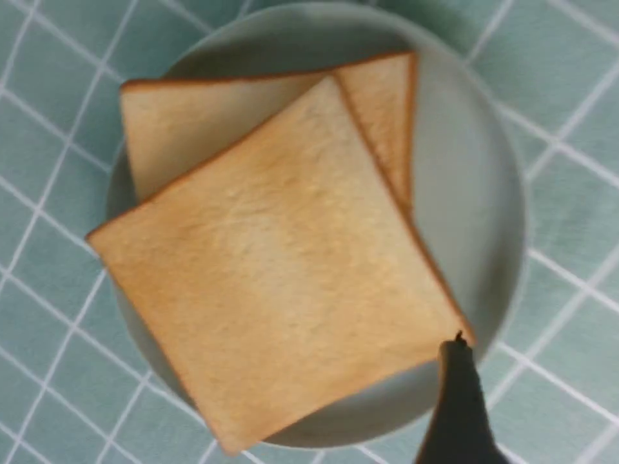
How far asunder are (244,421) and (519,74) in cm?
18.7

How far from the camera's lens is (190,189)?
22.8cm

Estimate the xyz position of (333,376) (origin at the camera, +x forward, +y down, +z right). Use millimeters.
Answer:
(228, 57, 9)

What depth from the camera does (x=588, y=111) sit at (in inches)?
9.54

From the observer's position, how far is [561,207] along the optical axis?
25.2 centimetres

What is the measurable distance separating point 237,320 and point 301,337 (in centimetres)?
2.6

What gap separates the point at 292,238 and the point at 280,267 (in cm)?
1.3

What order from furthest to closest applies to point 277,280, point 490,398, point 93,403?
point 93,403 > point 490,398 > point 277,280

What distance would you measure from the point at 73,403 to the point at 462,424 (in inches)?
12.33

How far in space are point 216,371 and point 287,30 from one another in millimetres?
146

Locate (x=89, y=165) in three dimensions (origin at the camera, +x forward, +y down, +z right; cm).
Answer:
(31.5, -3.4, -11.3)

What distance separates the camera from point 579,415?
0.264 metres

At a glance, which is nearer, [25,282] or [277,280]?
[277,280]

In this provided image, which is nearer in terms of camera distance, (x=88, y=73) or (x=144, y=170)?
(x=144, y=170)

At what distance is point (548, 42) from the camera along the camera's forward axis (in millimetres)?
243

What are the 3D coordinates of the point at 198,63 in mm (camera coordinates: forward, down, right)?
(254, -71, -47)

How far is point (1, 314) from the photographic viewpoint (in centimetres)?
35.2

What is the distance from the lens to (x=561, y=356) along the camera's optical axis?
26.3 cm

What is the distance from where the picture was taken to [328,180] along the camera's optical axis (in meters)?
0.213

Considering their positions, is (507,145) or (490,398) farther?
(490,398)

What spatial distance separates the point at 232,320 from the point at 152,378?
0.377 feet

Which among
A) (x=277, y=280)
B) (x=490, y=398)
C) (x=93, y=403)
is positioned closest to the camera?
(x=277, y=280)

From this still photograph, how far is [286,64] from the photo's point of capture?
256 mm
